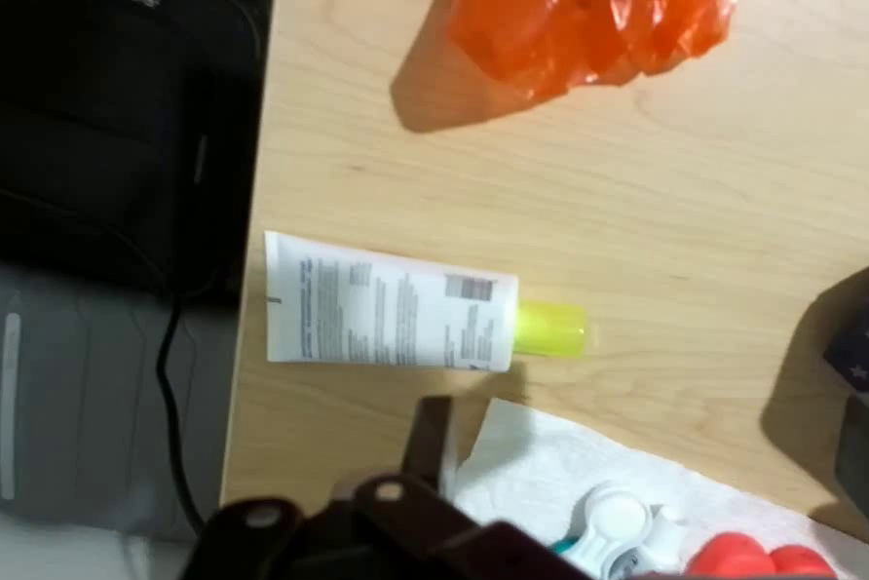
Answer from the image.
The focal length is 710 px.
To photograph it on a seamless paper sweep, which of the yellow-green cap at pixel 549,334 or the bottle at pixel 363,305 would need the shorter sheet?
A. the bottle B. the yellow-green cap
B

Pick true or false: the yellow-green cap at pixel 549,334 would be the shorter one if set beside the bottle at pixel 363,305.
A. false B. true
B

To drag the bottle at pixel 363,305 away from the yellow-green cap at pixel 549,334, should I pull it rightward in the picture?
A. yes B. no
B

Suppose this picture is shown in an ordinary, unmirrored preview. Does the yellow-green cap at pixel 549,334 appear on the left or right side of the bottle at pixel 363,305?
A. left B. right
B

